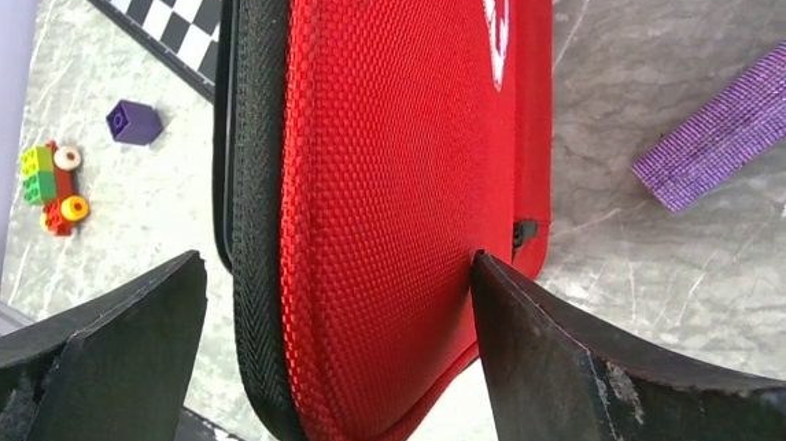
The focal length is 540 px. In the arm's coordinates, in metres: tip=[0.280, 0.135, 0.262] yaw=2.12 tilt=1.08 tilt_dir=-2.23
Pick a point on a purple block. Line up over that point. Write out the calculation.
Purple block: pixel (741, 122)
Where the gripper would land: (561, 252)
Error right in the image ≈ 0.101 m
Error up in the image ≈ 0.068 m
Image right, in the arm's axes = (cos(yaw), sin(yaw)) = (cos(2.12), sin(2.12)) = (-0.522, 0.853)
Image up, in the arm's axes = (-sin(yaw), cos(yaw)) = (-0.853, -0.522)
Move = error right × image right + error up × image up = 0.101 × (-0.522, 0.853) + 0.068 × (-0.853, -0.522) = (-0.111, 0.051) m
Goal = tip + move = (0.280, 0.135) + (-0.111, 0.051) = (0.169, 0.186) m
Length of the move = √((-0.111)² + 0.051²) = 0.122 m
Lined up already (within 0.02 m)? 0.122 ≥ 0.02, so no
